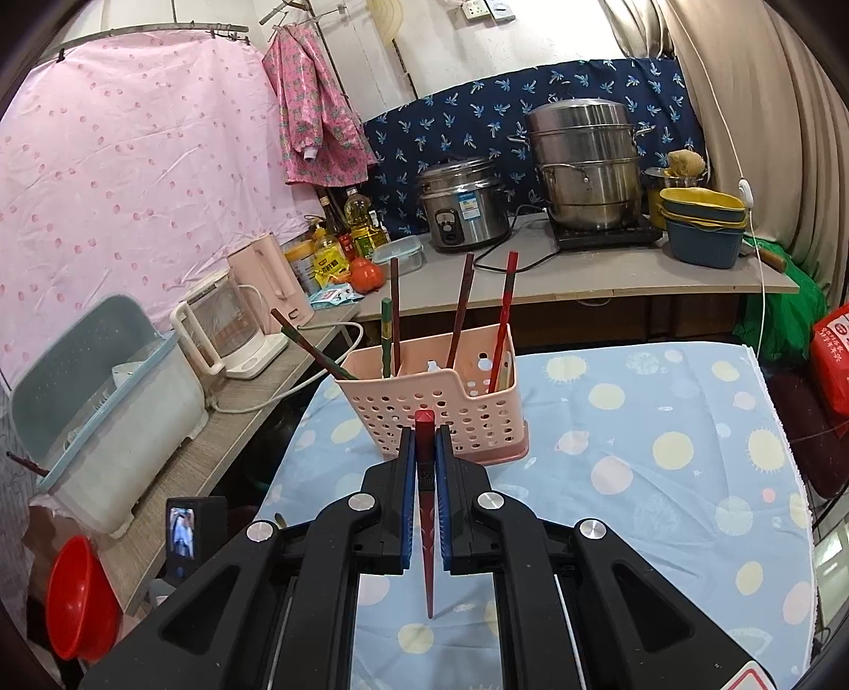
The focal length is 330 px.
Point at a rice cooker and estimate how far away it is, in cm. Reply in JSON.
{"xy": [462, 204], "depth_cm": 81.6}
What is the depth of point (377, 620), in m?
0.238
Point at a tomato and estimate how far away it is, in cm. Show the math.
Pixel: (366, 274)
Edges: (367, 259), (367, 292)
Apparent span = 292 − 259 = 33 px
True span ≈ 8.9 cm
Depth = focal length × true span / apparent span = 330 × 8.9 / 33 = 89.0 cm
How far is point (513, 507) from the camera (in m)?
0.071
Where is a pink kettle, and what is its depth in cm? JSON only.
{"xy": [271, 278], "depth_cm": 66.3}
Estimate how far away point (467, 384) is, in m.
0.377
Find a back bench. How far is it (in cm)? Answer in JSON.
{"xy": [584, 275], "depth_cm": 60.5}
